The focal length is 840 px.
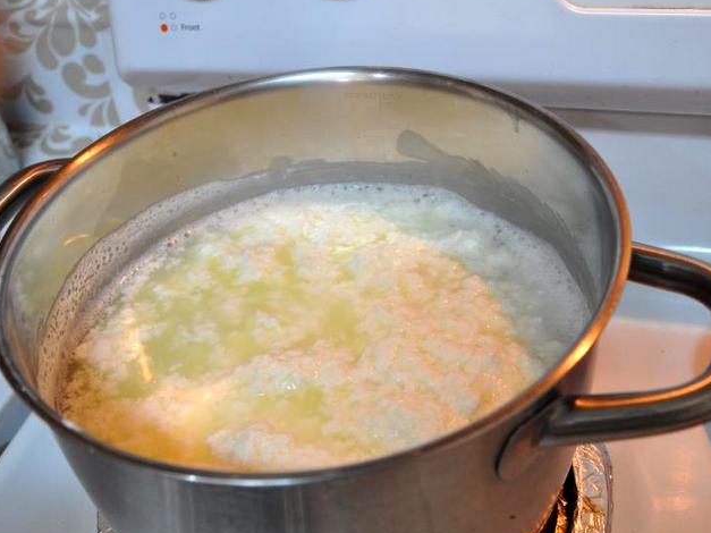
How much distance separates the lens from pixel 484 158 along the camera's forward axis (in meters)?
0.63

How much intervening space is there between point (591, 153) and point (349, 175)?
27 cm

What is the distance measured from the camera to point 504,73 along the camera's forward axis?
2.04 ft

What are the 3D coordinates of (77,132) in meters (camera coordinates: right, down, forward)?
(-0.33, -0.16, 0.98)

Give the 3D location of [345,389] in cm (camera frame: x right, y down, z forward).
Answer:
(-1, 8, 54)

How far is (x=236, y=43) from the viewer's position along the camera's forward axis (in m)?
0.65

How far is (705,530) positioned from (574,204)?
0.72 feet

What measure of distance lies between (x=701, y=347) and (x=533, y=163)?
206 millimetres

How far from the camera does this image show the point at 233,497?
13.2 inches

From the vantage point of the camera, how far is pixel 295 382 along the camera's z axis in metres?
0.55

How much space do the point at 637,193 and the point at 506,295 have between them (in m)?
0.17

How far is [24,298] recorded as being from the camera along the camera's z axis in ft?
1.72

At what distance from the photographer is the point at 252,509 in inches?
13.5

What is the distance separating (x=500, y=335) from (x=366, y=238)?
0.15m

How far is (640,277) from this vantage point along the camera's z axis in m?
0.44

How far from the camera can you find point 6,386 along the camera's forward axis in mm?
696

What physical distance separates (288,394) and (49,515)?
19 centimetres

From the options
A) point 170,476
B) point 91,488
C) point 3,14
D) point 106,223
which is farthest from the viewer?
point 3,14

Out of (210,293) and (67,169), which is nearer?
(67,169)

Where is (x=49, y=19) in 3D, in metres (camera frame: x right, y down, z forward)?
(-0.33, -0.27, 0.90)

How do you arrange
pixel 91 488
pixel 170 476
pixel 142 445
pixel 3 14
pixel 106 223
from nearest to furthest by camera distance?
pixel 170 476, pixel 91 488, pixel 142 445, pixel 106 223, pixel 3 14

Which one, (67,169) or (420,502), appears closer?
(420,502)
